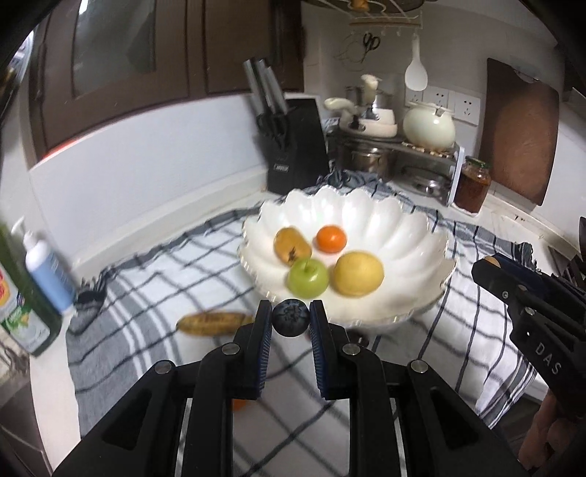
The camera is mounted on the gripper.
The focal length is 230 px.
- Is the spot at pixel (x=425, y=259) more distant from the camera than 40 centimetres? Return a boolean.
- False
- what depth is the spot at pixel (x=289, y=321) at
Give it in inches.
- 4 inches.
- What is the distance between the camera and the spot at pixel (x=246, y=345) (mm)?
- 84 millimetres.
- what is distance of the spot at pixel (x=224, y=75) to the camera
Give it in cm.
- 41 centimetres.
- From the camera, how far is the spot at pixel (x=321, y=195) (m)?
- 0.39 metres.
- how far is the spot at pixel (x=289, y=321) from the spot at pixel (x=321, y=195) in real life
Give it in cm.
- 31 centimetres.
